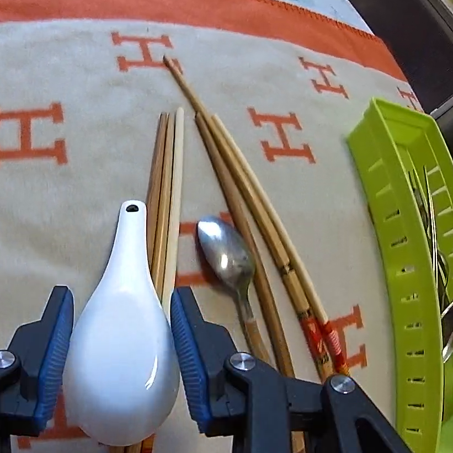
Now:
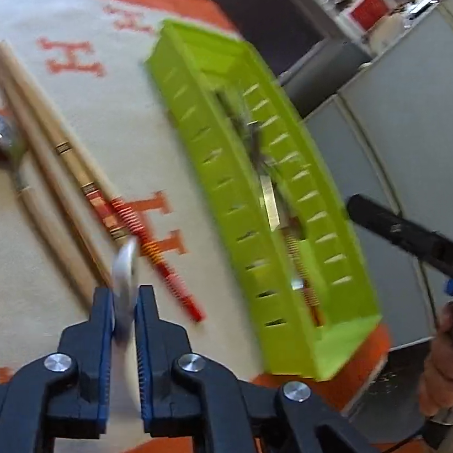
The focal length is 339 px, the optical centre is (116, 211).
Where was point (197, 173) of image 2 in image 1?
[387, 279]
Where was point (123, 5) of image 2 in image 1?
[313, 55]
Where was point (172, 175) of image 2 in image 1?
[368, 285]
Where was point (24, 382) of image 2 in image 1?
on the gripper
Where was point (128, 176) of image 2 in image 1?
[335, 291]
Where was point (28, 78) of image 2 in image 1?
[248, 170]
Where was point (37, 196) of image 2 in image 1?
[261, 323]
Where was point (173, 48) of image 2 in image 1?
[384, 140]
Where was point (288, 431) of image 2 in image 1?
on the gripper
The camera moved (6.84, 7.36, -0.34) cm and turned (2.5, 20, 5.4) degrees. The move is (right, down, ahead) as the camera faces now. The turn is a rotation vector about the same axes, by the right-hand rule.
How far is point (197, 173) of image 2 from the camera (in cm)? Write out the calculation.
Same point in image 1: (387, 279)
Lens distortion: too large to triangulate
Estimated depth ≈ 25.0 cm
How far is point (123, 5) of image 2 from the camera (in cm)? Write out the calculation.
Same point in image 1: (313, 55)
Lens distortion: too large to triangulate
Estimated depth ≈ 32.7 cm
